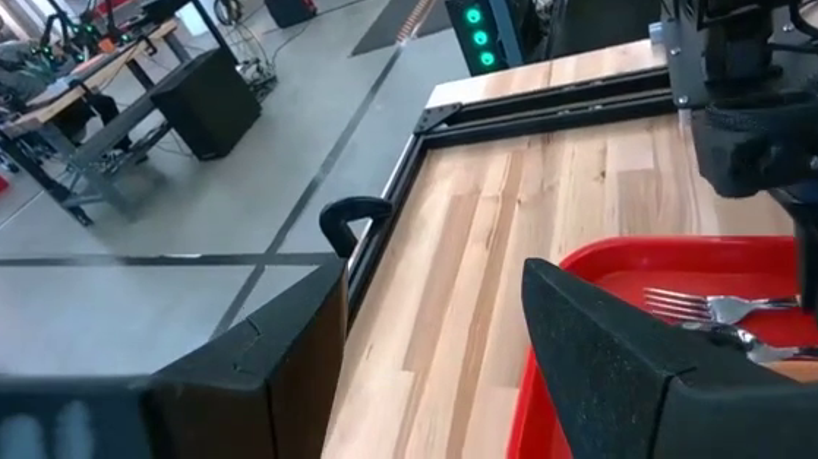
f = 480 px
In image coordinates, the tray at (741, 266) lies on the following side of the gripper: right.
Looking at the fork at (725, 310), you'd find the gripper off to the left in this shot.
